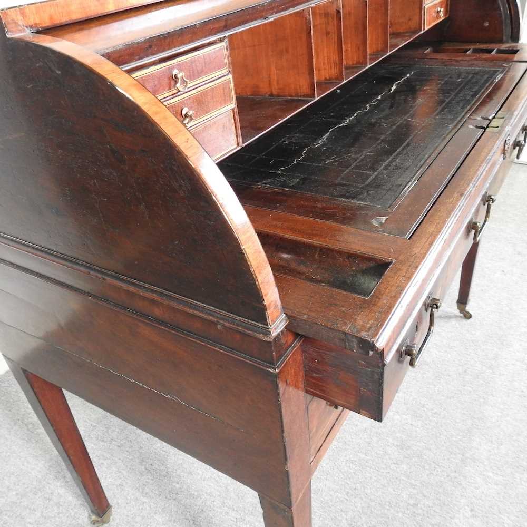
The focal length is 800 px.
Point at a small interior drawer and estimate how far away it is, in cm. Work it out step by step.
Location: (184, 71)
Endpoints: (142, 84), (226, 57)
Size in pixels = sqrt((226 - 142)^2 + (84 - 57)^2) = 88 px
Real size ≈ 14.9 cm
Depth = focal length * real size / size in pixels = 800 * 14.9 / 88 = 135.5 cm
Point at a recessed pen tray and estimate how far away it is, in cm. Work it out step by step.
Location: (324, 264)
Endpoints: (263, 249), (380, 278)
Size in pixels = sqrt((380 - 263)^2 + (278 - 249)^2) = 121 px
Real size ≈ 22.5 cm
Depth = focal length * real size / size in pixels = 800 * 22.5 / 121 = 148.8 cm
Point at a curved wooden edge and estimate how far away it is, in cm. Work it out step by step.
Location: (192, 156)
Endpoints: (32, 33), (283, 324)
Size in pixels = sqrt((283 - 32)^2 + (324 - 33)^2) = 384 px
Real size ≈ 56.1 cm
Depth = focal length * real size / size in pixels = 800 * 56.1 / 384 = 116.9 cm
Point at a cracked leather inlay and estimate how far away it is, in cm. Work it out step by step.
Location: (364, 134)
Endpoints: (233, 182), (499, 72)
Size in pixels = sqrt((499 - 233)^2 + (182 - 72)^2) = 288 px
Real size ≈ 73.8 cm
Depth = focal length * real size / size in pixels = 800 * 73.8 / 288 = 205.0 cm
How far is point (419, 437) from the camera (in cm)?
244.7
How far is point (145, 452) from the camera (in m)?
2.485
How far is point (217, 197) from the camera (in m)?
1.175
